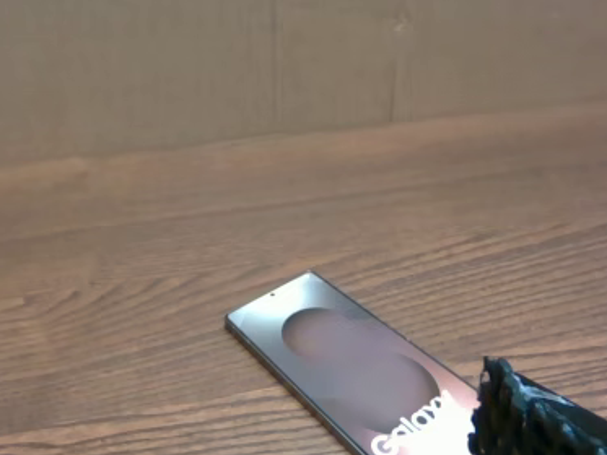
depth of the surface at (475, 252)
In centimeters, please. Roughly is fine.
43 centimetres
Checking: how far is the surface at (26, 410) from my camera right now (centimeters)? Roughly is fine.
29 centimetres
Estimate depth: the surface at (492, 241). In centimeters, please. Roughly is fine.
45 centimetres
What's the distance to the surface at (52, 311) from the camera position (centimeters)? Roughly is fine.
36 centimetres
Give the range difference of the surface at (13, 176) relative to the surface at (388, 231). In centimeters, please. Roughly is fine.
8 centimetres
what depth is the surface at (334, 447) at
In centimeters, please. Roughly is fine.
28 centimetres
